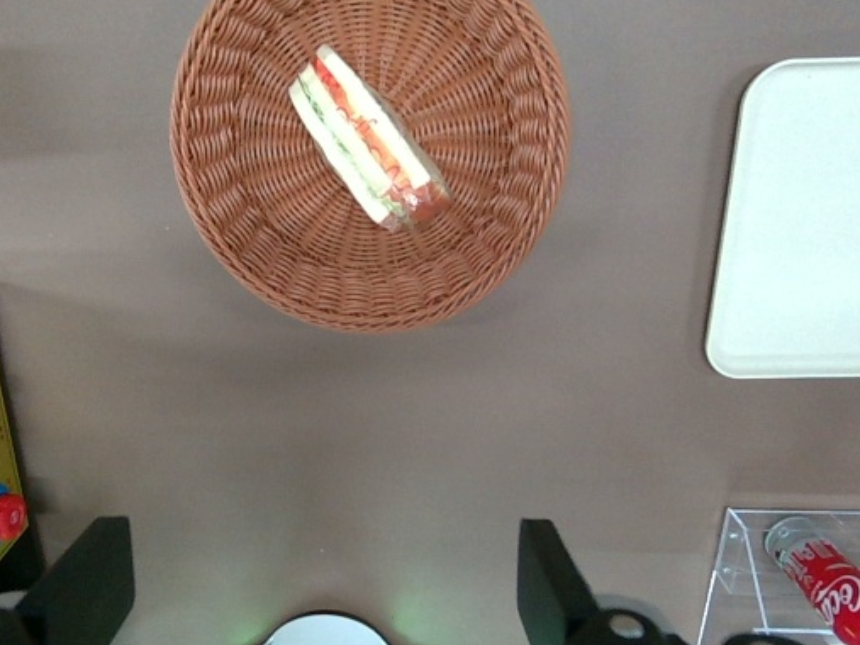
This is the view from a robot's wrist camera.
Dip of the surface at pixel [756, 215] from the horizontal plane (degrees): 0
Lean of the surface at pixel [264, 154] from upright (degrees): 87
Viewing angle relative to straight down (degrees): 21
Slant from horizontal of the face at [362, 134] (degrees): 42
